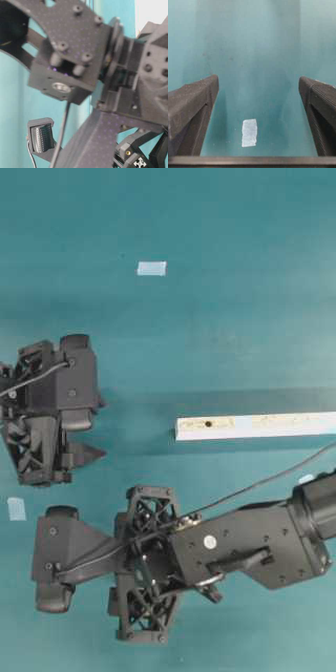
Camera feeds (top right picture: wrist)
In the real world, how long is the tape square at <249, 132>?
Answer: Somewhere around 19 mm.
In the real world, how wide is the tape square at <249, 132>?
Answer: The tape square at <249, 132>: about 11 mm.
